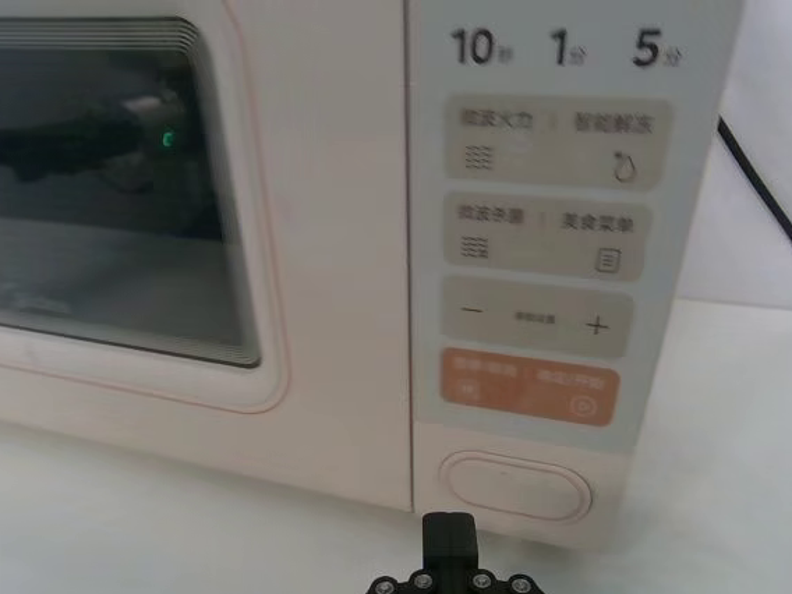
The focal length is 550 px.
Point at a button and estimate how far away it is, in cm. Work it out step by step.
Position in the image: (491, 481)
Endpoints: (441, 473), (591, 501)
Size in the image = √((591 − 441)² + (501 − 473)²) = 153 px
Physical size ≈ 5.7 cm
Depth = focal length × physical size / size in the image = 550 × 5.7 / 153 = 20.5 cm
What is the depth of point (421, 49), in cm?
14.5
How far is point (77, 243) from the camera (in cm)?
22.1
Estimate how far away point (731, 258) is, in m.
0.436
